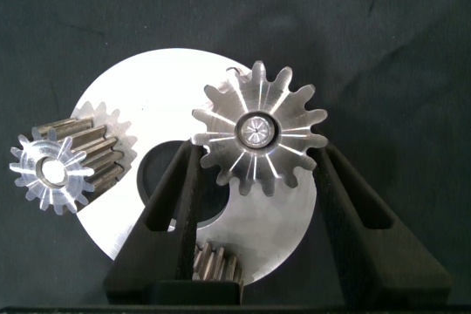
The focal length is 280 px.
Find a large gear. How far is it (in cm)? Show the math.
Position in the image: (257, 139)
Edge pixels: (233, 77), (287, 185)
Size in pixels = √((287 - 233)² + (185 - 77)²) = 121 px
Real size ≈ 4.4 cm
Depth = focal length · real size / size in pixels = 280 · 4.4 / 121 = 10.2 cm
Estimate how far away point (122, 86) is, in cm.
13.9
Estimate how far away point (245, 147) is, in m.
0.100
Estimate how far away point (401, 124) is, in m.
0.133
